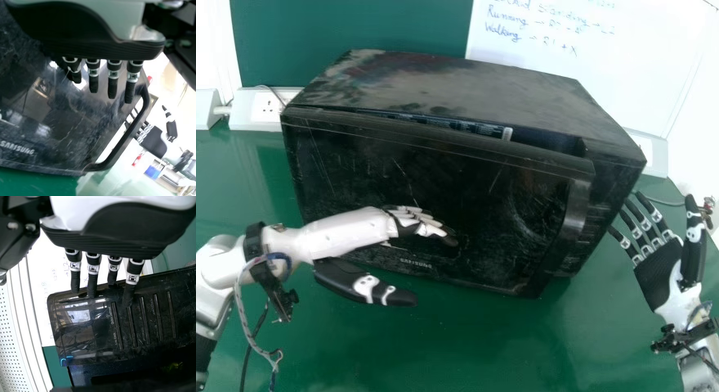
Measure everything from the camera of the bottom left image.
the control panel at <137, 319> depth value - 19 cm.
farther from lens, the spot at <193, 299> or the yellow-green packet at <175, 366> - The yellow-green packet at <175, 366>.
depth to the spot at <41, 375> - 65 cm.
true distance the control panel at <137, 319> to the yellow-green packet at <175, 366> - 11 cm.
sensor-to-spot at <71, 312> distance - 20 cm.
the spot at <86, 371> camera range - 22 cm.
